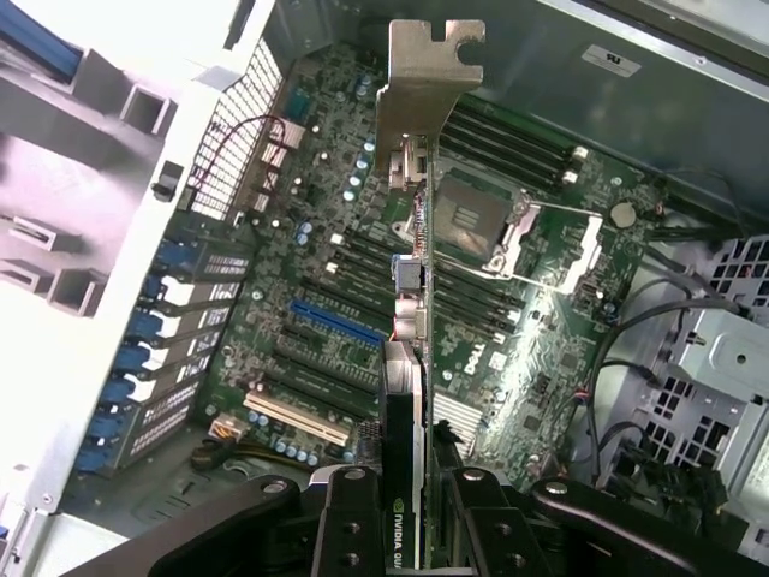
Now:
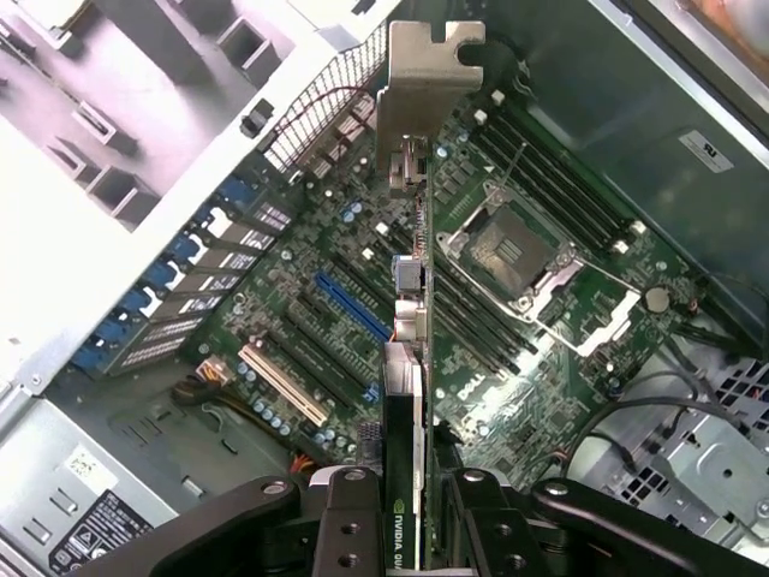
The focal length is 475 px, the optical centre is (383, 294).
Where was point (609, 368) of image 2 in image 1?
[600, 295]
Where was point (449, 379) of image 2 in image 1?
[452, 358]
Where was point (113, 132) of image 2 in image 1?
[54, 236]
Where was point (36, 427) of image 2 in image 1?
[63, 543]
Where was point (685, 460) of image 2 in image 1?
[696, 361]
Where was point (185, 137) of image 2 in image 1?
[125, 217]
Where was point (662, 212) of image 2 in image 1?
[599, 129]
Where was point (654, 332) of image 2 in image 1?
[631, 246]
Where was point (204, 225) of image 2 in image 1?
[160, 297]
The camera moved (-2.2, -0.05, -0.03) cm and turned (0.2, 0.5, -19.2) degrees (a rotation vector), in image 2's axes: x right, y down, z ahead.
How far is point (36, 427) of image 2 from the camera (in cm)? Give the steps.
Match in image 1: (63, 543)
Lens distortion: small
Corrected for the turn = (63, 543) rotated by (-0.2, -0.5, 19.2) degrees = (-9, 426)
Shift in x = -9 - 36 = -45 px
Pixels from centre = -9 - 383 = -392 px
Depth = (focal length · move right - pixels from centre · move ahead) / shift = (475 · (-2.2) - (-392) · (-0.03)) / (-45) = (-1045 - 11.76) / (-45) = -1056.76 / (-45) = 23.5 cm
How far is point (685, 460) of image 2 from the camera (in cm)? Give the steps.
Match in image 1: (696, 361)
Lens distortion: small
Corrected for the turn = (696, 361) rotated by (-0.2, -0.5, 19.2) degrees = (651, 460)
Shift in x = 651 - 685 = -34 px
Pixels from centre = 651 - 383 = 268 px
Depth = (focal length · move right - pixels from centre · move ahead) / shift = (475 · (-2.2) - 268 · (-0.03)) / (-34) = (-1045 - (-8.04)) / (-34) = -1036.96 / (-34) = 30.5 cm
